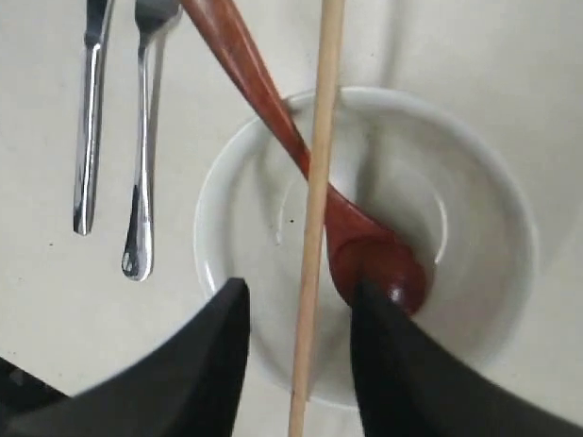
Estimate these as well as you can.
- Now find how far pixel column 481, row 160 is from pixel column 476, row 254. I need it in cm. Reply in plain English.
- The distance from pixel column 476, row 254 to pixel column 481, row 160 is 5.2 centimetres.
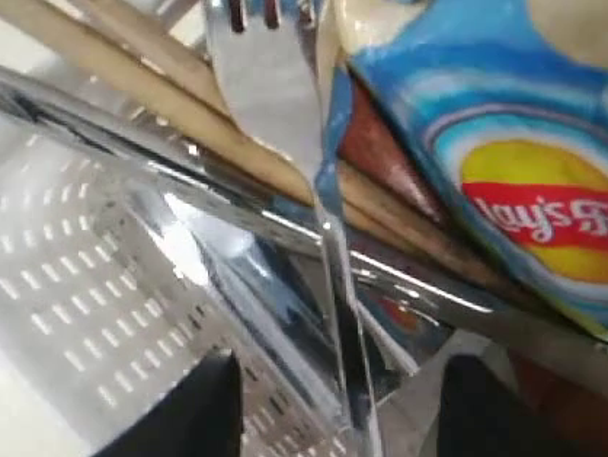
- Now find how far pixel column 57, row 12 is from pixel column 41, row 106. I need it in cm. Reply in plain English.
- The distance from pixel column 41, row 106 to pixel column 57, row 12 is 1.6 centimetres.
